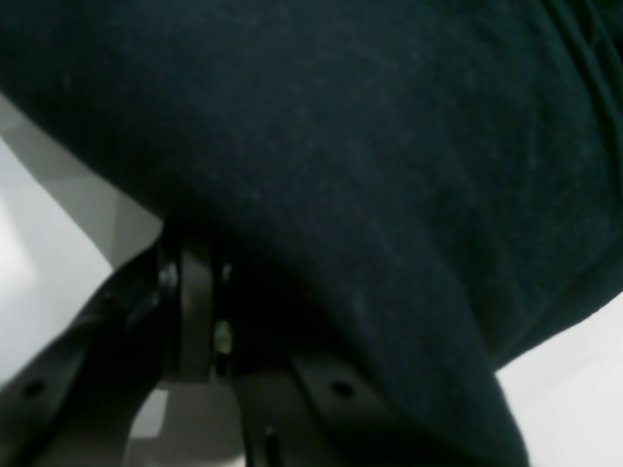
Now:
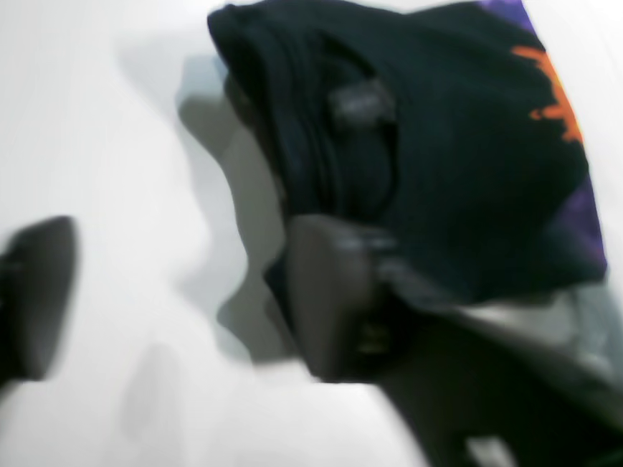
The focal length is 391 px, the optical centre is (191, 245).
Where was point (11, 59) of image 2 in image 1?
out of view
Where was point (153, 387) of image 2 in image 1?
out of view
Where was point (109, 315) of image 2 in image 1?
out of view
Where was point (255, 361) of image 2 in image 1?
out of view
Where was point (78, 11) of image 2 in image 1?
out of view
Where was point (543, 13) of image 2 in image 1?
out of view
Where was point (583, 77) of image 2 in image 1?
out of view
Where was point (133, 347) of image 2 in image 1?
out of view
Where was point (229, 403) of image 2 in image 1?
out of view
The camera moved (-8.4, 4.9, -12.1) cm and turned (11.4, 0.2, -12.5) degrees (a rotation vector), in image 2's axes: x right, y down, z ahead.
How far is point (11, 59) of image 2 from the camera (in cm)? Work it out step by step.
Match in image 1: out of view, so can't triangulate
Depth by eye ~ 22.4 cm
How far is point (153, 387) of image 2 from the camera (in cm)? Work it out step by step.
Match in image 1: out of view, so can't triangulate
Depth by eye ~ 19.9 cm
